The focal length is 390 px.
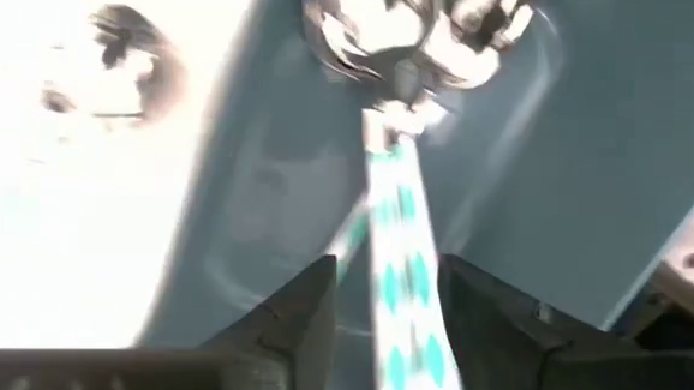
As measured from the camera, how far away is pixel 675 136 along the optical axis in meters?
0.127

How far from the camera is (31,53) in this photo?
0.141m

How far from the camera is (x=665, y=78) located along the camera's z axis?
0.425 feet

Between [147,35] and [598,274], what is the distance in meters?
0.192

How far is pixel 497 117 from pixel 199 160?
0.134 meters

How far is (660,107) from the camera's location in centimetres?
13.2

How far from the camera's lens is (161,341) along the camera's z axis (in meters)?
0.194

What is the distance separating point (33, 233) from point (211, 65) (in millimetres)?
105

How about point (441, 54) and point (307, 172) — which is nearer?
point (441, 54)

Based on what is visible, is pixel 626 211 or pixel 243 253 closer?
pixel 626 211

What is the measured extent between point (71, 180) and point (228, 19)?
92 millimetres

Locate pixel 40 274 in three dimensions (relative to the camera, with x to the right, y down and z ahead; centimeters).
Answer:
(-13.6, 3.5, 17.0)

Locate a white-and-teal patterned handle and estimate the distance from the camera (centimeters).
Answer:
[398,225], 15.2 centimeters

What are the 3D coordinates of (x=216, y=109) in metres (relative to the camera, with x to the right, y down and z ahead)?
(-0.054, -0.035, 0.160)

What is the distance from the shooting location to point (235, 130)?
0.164m

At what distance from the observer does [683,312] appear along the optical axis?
0.505 ft

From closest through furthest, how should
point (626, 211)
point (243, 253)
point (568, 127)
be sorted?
point (626, 211)
point (568, 127)
point (243, 253)

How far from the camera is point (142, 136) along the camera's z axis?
158 millimetres
